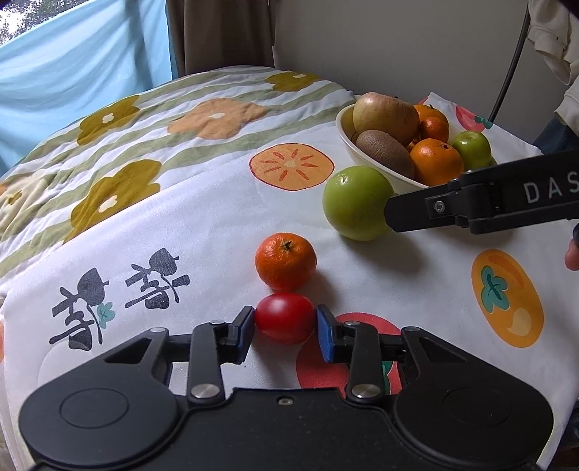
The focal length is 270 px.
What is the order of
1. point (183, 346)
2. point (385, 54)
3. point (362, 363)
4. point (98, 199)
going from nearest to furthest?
point (362, 363) → point (183, 346) → point (98, 199) → point (385, 54)

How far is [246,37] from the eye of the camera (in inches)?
45.44

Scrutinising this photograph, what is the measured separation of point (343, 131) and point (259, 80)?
2.860ft

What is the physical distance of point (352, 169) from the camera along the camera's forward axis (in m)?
0.19

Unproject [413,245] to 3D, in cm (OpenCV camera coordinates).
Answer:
(10.1, 0.7, 20.5)

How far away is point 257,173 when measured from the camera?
260 millimetres

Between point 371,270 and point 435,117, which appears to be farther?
point 435,117

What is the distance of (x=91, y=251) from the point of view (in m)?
0.19

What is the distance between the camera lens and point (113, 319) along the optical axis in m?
0.16

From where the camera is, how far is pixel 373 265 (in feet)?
0.63

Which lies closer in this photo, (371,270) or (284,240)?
(284,240)

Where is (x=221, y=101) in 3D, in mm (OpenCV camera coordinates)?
(-220, -443, 803)

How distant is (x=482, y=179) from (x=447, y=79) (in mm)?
926

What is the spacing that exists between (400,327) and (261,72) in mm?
1177

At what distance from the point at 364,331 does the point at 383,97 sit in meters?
0.24

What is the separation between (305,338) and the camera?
0.477 ft

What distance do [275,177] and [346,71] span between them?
3.348 feet

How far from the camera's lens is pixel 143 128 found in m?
0.71

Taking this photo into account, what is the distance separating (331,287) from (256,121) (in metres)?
0.65

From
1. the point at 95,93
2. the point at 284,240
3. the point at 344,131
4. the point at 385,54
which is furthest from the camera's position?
the point at 95,93

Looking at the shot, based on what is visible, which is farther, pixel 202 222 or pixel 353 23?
pixel 353 23

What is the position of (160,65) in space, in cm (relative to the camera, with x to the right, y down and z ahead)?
(-66.7, -90.9, 111.2)

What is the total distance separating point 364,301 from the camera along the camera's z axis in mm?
174
